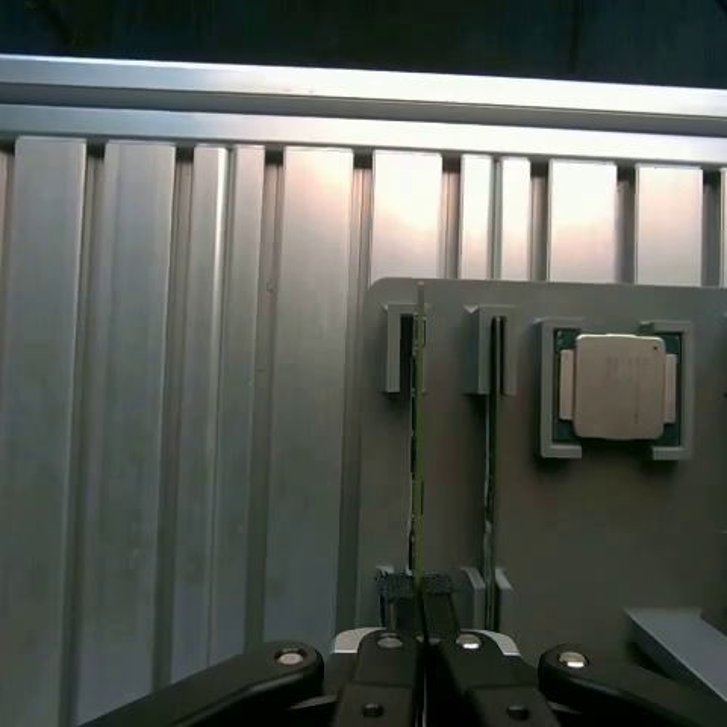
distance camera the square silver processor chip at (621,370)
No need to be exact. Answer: Depth: 24 cm.
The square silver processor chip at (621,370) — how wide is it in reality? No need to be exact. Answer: That'd be about 4 cm.
